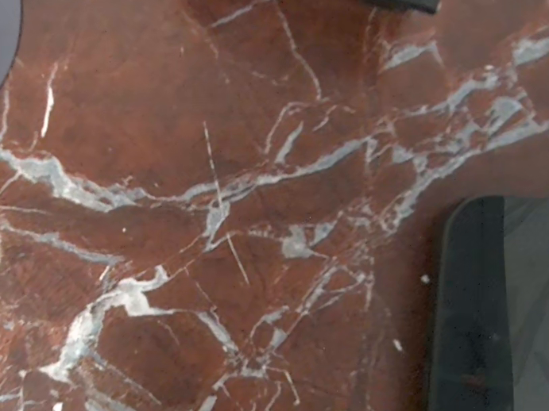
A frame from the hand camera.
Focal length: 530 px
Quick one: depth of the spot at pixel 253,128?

approx. 157 mm

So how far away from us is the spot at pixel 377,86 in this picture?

approx. 164 mm

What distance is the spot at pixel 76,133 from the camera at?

approx. 149 mm

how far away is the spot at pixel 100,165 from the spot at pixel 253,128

approx. 44 mm

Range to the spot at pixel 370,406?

approx. 148 mm

